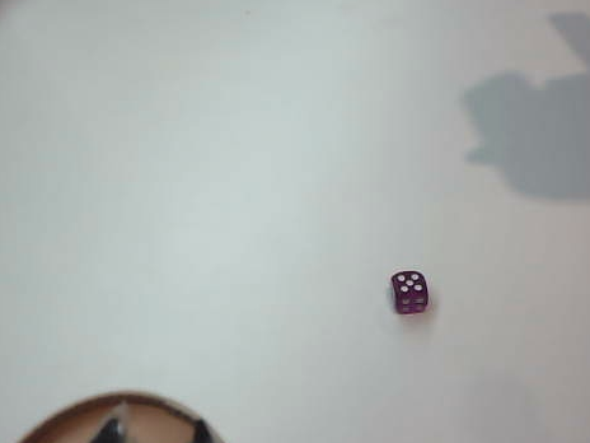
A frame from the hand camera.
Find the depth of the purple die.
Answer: 217 mm
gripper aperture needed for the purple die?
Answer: 11 mm
